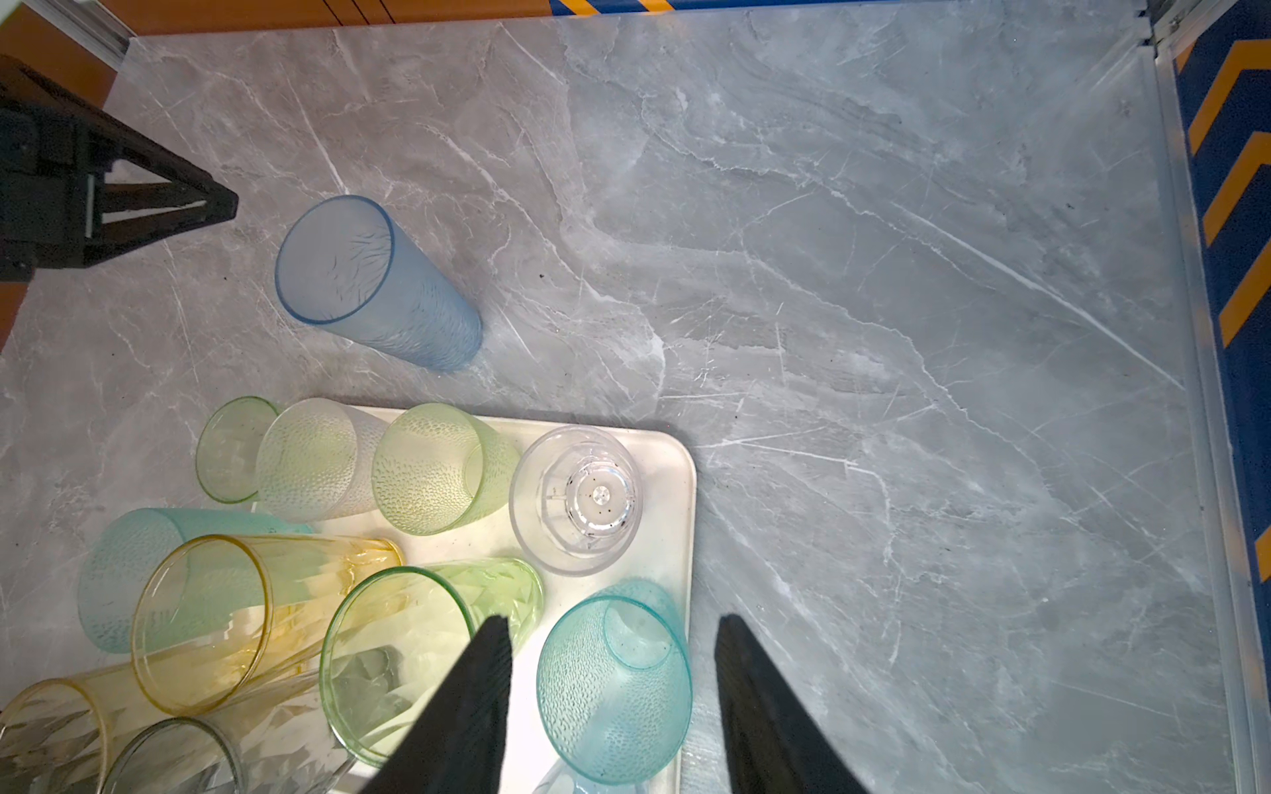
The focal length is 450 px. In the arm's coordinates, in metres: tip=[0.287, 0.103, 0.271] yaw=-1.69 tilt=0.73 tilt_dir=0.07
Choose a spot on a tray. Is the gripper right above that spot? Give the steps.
Tray: at (659, 555)
Where the gripper would land: (672, 543)
Gap right in the picture ≈ -0.010 m
Gap up in the picture ≈ -0.008 m
Picture right, in the arm's axes = (cos(yaw), sin(yaw)) = (cos(-1.69), sin(-1.69)) = (-0.119, -0.993)
Picture up, in the arm's axes = (-sin(yaw), cos(yaw)) = (0.993, -0.119)
Move = gap right × picture right + gap up × picture up = -0.010 × (-0.119, -0.993) + (-0.008) × (0.993, -0.119) = (-0.007, 0.011) m
Goal = tip + move = (0.287, 0.103) + (-0.007, 0.011) = (0.280, 0.114) m
Length of the move = √((-0.007)² + 0.011²) = 0.013 m
Lined up (within 0.02 m)? 0.013 < 0.02, so yes
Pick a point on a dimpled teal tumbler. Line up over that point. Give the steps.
Dimpled teal tumbler: at (615, 682)
Where the gripper would land: (672, 543)
Gap right in the picture ≈ -0.026 m
Gap up in the picture ≈ -0.055 m
Picture right, in the arm's axes = (cos(yaw), sin(yaw)) = (cos(-1.69), sin(-1.69)) = (-0.119, -0.993)
Picture up, in the arm's axes = (-sin(yaw), cos(yaw)) = (0.993, -0.119)
Move = gap right × picture right + gap up × picture up = -0.026 × (-0.119, -0.993) + (-0.055) × (0.993, -0.119) = (-0.052, 0.032) m
Goal = tip + move = (0.287, 0.103) + (-0.052, 0.032) = (0.235, 0.135) m
Length of the move = √((-0.052)² + 0.032²) = 0.061 m
Lined up before moving (within 0.02 m)? 0.061 ≥ 0.02, so no
